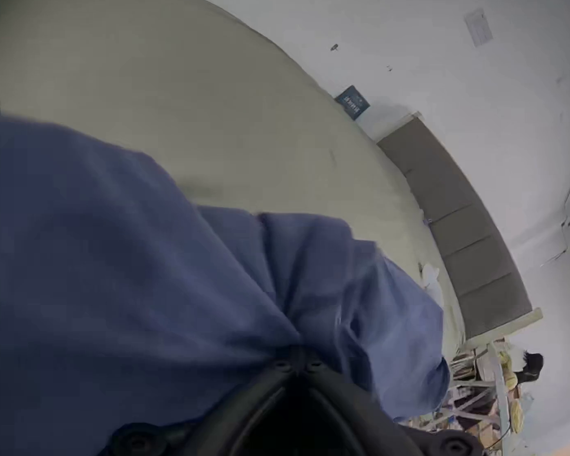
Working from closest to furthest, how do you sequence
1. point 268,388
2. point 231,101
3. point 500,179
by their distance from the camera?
point 268,388 → point 231,101 → point 500,179

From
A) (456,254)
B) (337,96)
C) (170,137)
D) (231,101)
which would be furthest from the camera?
(337,96)

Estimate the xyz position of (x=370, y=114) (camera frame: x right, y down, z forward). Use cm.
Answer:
(46.6, -64.8, 115.3)

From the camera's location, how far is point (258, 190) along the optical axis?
0.181 m

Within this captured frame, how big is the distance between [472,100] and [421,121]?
1.619ft

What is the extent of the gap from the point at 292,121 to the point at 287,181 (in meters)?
0.152

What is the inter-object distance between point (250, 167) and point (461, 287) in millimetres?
845

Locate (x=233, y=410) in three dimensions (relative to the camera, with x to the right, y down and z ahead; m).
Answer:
(-0.018, 0.058, 0.058)

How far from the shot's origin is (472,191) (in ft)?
2.436

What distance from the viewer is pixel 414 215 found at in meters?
0.738

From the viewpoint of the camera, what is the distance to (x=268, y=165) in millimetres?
211

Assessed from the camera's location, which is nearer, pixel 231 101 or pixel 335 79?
pixel 231 101

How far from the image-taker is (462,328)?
58.1 cm

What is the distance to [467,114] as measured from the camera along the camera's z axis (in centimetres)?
110.1

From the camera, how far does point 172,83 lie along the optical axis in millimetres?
164

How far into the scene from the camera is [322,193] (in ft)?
0.880

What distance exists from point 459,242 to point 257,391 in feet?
3.058

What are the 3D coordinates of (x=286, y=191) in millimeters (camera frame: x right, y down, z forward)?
(1, -33, 210)

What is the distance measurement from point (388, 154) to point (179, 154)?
120.2cm

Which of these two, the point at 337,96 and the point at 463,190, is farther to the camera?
the point at 337,96

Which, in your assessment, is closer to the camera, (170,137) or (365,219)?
(170,137)

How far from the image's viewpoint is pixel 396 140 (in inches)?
43.86

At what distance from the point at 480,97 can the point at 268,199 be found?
1697mm
